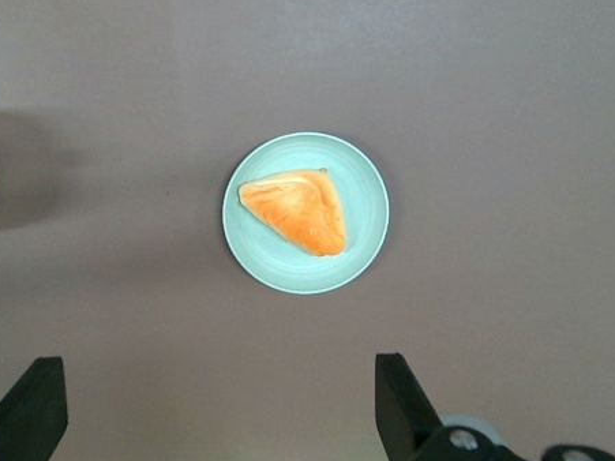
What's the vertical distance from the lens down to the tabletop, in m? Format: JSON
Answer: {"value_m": 0.639}
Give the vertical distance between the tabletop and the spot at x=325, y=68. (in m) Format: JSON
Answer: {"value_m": 0.000}
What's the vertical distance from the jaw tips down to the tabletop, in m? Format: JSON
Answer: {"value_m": 0.494}
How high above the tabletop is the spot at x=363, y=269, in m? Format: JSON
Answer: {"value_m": 0.017}
